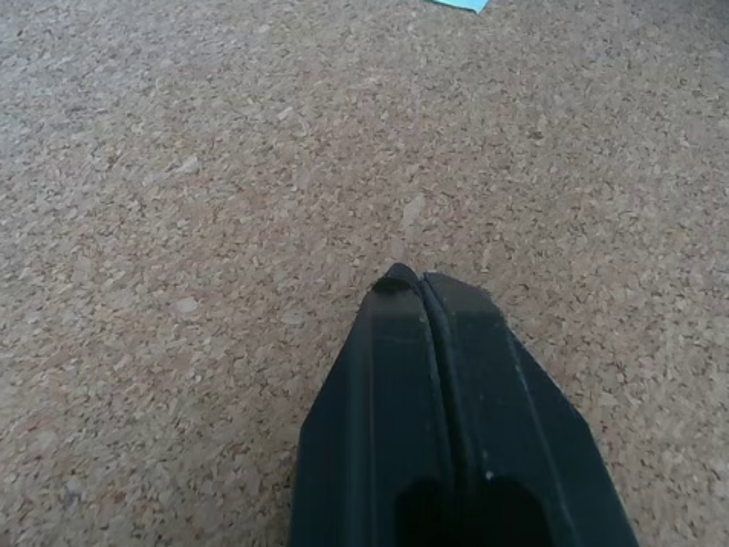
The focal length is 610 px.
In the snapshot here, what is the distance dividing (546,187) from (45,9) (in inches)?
5.74

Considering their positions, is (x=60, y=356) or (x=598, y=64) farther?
(x=598, y=64)

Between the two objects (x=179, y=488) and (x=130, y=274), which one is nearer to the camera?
(x=179, y=488)

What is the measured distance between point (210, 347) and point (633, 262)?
0.077m

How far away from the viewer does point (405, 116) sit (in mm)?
135

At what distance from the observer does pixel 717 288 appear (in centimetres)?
10.7

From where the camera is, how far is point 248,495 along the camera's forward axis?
8.8cm

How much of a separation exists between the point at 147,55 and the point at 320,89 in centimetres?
4.7

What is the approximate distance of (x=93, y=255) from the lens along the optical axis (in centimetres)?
11.4

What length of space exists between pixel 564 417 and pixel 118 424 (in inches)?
2.61

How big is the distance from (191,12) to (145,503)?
0.129 metres

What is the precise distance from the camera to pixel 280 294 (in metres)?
0.108

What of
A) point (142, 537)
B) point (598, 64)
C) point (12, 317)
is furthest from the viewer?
point (598, 64)

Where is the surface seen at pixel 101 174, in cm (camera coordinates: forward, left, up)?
(12.6, 5.5, 2.1)

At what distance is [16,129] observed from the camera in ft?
0.444

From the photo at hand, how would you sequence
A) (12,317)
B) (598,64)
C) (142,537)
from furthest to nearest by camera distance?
(598,64)
(12,317)
(142,537)

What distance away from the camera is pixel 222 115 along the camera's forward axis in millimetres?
137

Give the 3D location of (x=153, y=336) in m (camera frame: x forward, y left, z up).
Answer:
(0.104, 0.036, -0.011)

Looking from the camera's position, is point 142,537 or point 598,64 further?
point 598,64

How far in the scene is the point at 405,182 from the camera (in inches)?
4.86

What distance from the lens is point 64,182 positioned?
4.94 inches

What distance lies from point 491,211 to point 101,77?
10.1 cm

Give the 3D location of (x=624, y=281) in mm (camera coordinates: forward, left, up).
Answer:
(108, -47, -2)
